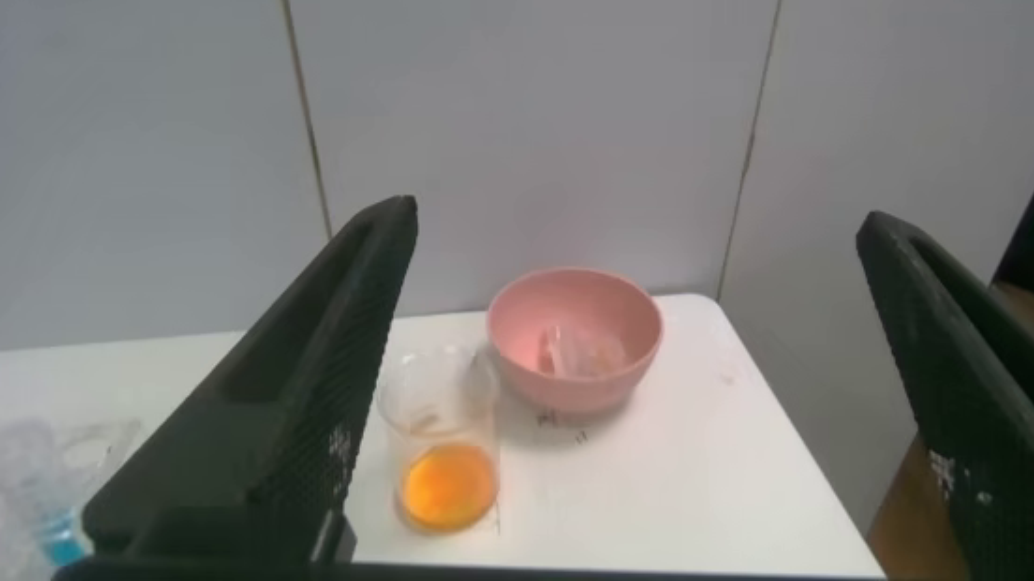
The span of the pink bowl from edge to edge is 14.0 cm.
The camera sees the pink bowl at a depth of 56.9 cm.
